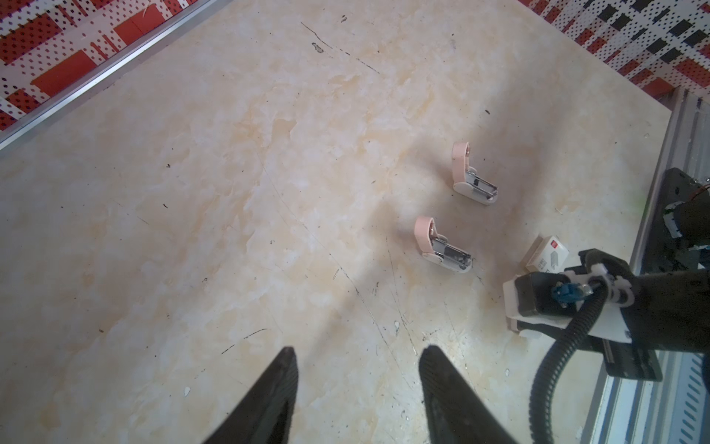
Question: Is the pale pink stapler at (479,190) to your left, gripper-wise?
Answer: No

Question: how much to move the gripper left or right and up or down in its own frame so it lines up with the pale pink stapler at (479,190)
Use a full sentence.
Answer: In the tool frame, pointing the fingers straight at the pale pink stapler at (479,190) calls for a shift of 16.7 centimetres to the right and 3.4 centimetres down.

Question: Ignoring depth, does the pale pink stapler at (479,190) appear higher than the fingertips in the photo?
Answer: Yes.

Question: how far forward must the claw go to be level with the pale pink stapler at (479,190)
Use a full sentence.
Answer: The gripper's remaining advance to be level with the pale pink stapler at (479,190) is 26.1 centimetres.

